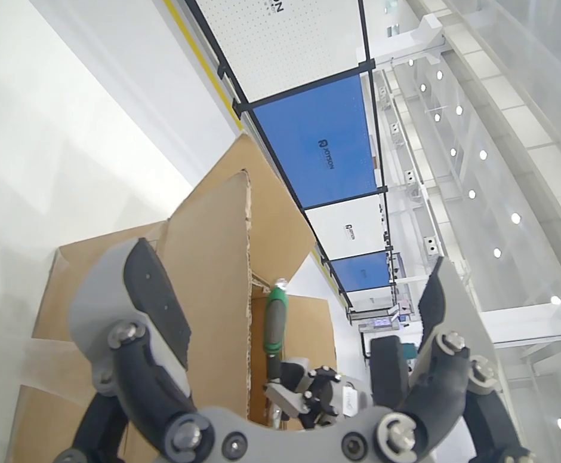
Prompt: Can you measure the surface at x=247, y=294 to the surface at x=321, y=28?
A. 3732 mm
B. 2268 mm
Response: B. 2268 mm

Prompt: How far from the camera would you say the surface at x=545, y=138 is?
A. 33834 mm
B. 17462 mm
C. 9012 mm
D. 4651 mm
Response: D. 4651 mm

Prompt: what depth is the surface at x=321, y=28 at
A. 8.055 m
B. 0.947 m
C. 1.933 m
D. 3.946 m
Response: C. 1.933 m

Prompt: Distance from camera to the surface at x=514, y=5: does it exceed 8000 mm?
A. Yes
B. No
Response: B. No

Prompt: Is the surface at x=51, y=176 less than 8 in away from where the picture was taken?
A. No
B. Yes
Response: A. No

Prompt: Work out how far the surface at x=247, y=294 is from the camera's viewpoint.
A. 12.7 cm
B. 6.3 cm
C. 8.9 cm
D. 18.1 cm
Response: D. 18.1 cm

